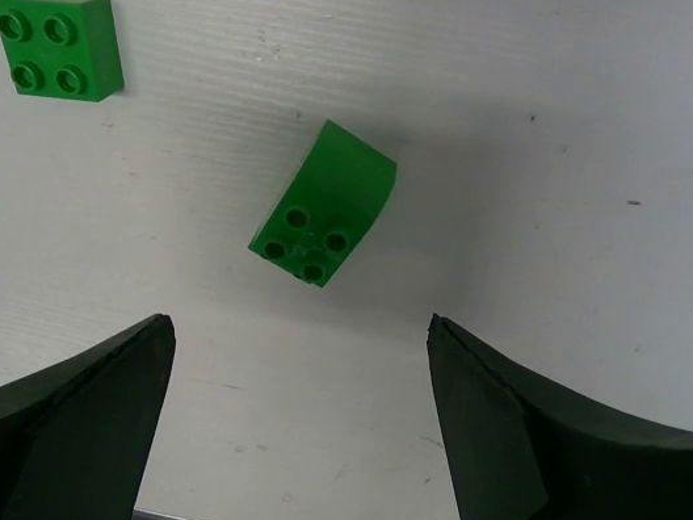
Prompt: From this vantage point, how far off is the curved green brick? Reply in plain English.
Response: It's roughly 0.176 m from the lens.

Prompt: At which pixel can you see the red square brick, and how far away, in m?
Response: The camera can't see the red square brick from here.

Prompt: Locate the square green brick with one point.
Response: (50, 46)

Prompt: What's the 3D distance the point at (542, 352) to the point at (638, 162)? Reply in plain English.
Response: 0.094 m or so.

